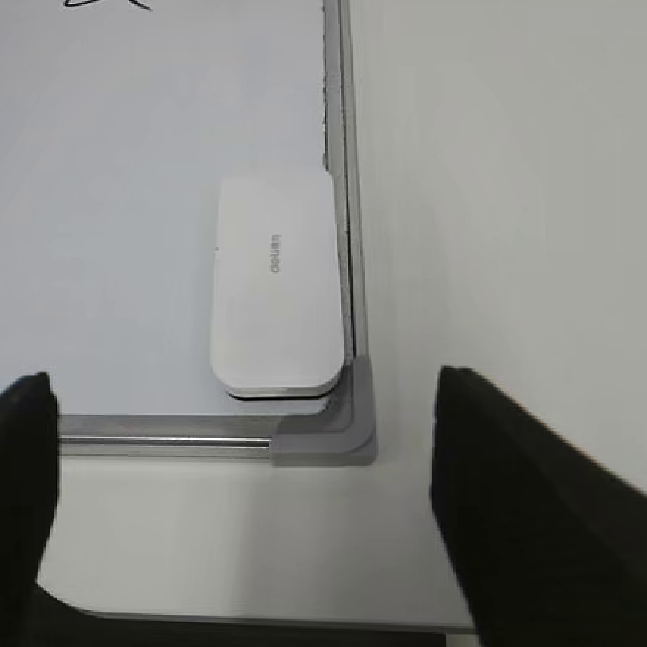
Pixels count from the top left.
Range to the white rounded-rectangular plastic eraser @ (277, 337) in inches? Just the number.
13.4
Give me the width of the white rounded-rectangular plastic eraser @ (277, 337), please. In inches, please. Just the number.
2.4
